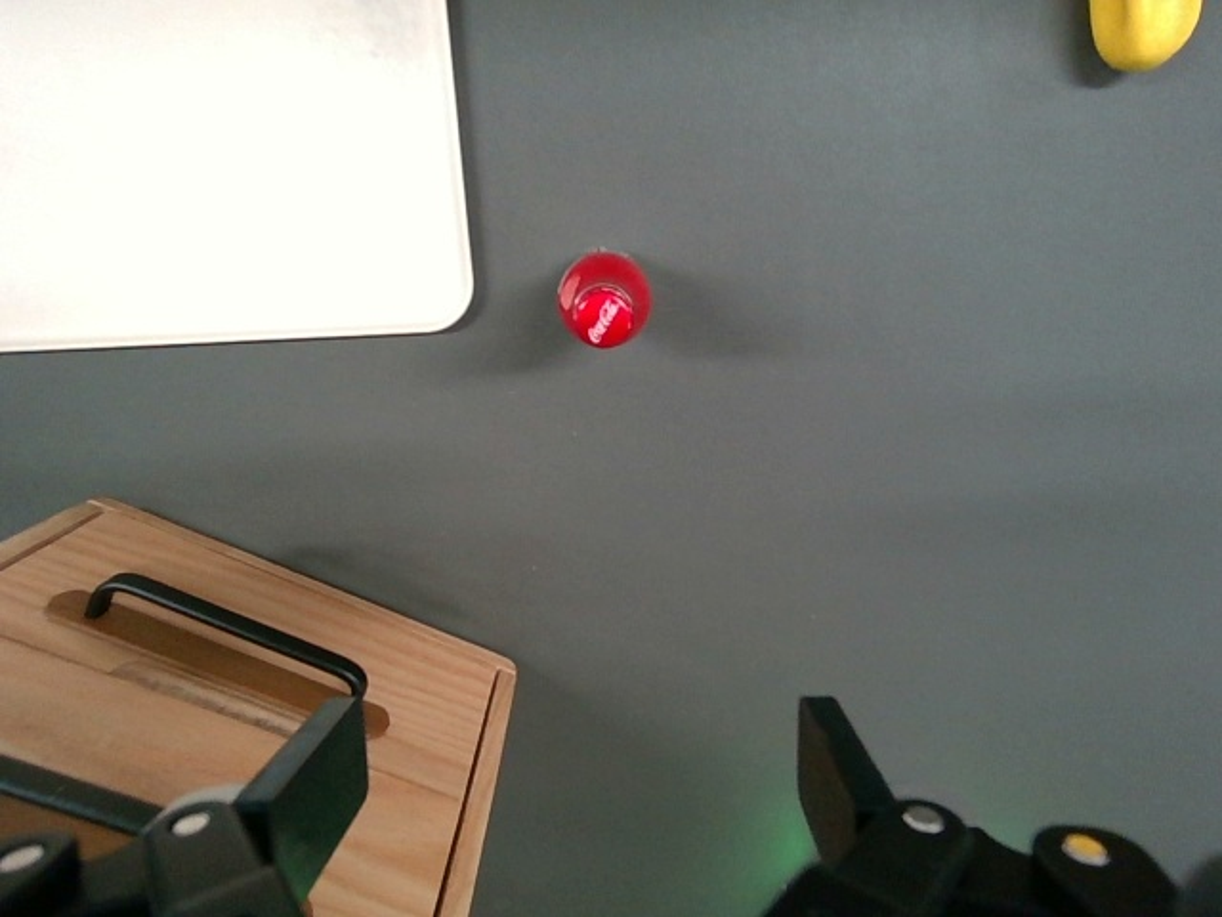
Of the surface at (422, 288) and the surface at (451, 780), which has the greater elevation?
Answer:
surface at (451, 780)
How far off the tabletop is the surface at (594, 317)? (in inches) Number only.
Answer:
7.2
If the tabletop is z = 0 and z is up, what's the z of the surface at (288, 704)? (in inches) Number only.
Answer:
5.6
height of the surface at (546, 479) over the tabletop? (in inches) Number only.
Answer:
0.0
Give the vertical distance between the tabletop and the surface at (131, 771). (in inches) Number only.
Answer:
8.7
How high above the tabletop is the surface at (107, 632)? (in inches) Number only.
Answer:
5.3
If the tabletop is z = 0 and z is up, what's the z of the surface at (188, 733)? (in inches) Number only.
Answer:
7.4
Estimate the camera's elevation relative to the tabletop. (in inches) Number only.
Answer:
20.5
